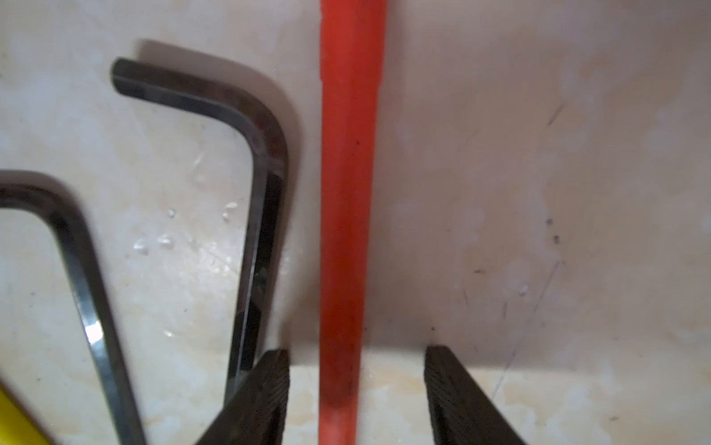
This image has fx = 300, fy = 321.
How much distance separates the camera from the red hex key at pixel (351, 170)?
A) 0.072 m
B) 0.155 m
A) 0.072 m
What distance separates the black hex key at pixel (264, 216) from the camera?
A) 0.162 m
B) 0.085 m
B) 0.085 m
What's the length of the vector from point (667, 21) to the red hex key at pixel (351, 170)?
A) 0.081 m
B) 0.140 m
C) 0.240 m
D) 0.047 m
A) 0.081 m
Of point (566, 242) and point (381, 43), which one is farther from the camera?
A) point (566, 242)
B) point (381, 43)
A) point (566, 242)
does point (667, 21) sit further than 0.14 m away from the lens
A) Yes
B) No
B) No
